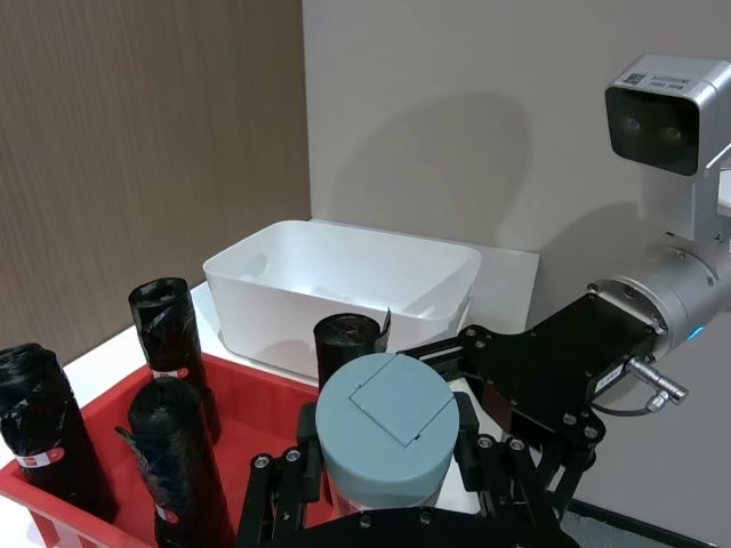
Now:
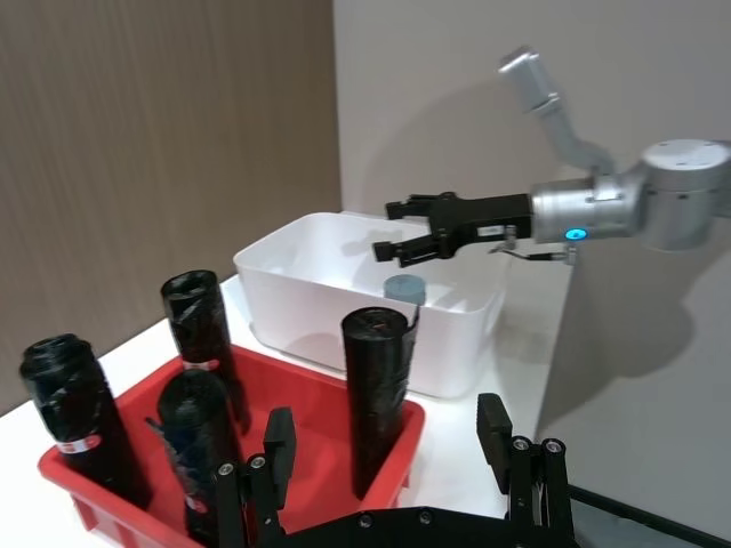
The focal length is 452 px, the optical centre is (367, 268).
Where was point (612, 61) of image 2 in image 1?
[571, 77]
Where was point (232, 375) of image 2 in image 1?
[202, 383]
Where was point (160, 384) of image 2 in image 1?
[128, 393]
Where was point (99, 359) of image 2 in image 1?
[64, 368]
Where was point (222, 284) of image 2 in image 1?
[191, 292]
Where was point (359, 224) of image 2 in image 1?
[329, 233]
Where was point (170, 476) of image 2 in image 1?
[140, 487]
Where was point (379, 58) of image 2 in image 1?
[349, 68]
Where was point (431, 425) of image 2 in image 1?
hidden
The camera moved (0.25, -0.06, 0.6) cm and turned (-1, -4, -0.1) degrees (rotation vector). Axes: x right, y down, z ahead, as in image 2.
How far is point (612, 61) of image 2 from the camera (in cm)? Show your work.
In image 1: (571, 77)
Lens distortion: small
With the camera's turn undone = (571, 77) rotated by (1, 4, 0.1) degrees = (612, 61)
Shift in x = 612 - 612 = 0 px, too small to triangulate
Depth by eye ≈ 67.8 cm
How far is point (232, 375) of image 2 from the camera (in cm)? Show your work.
In image 1: (202, 383)
Lens distortion: small
With the camera's turn undone = (202, 383) rotated by (1, 4, 0.1) degrees = (237, 372)
Shift in x = 237 - 232 = 5 px, too small to triangulate
Depth by eye ≈ 40.6 cm
